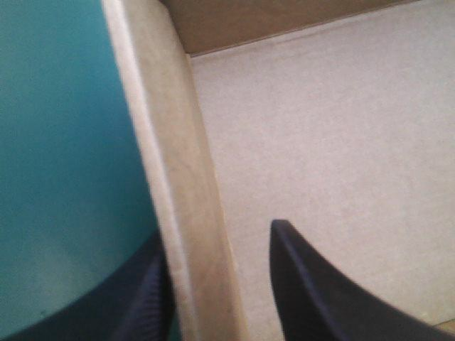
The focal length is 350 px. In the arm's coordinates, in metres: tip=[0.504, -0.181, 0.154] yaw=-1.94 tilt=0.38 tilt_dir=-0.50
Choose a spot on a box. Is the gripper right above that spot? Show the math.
Box: at (306, 113)
Going straight down, the gripper lands at: (222, 218)
Offset right in the picture ≈ 0.043 m
Offset up in the picture ≈ 0.052 m
Picture right, in the arm's axes = (cos(yaw), sin(yaw)) = (cos(-1.94), sin(-1.94)) = (-0.361, -0.933)
Picture up, in the arm's axes = (-sin(yaw), cos(yaw)) = (0.933, -0.361)
Move = offset right × picture right + offset up × picture up = 0.043 × (-0.361, -0.933) + 0.052 × (0.933, -0.361) = (0.033, -0.059) m
Goal = tip + move = (0.504, -0.181) + (0.033, -0.059) = (0.537, -0.240) m
Length of the move = √(0.033² + (-0.059)²) = 0.068 m
Lined up (within 0.02 m)? 0.068 ≥ 0.02, so no
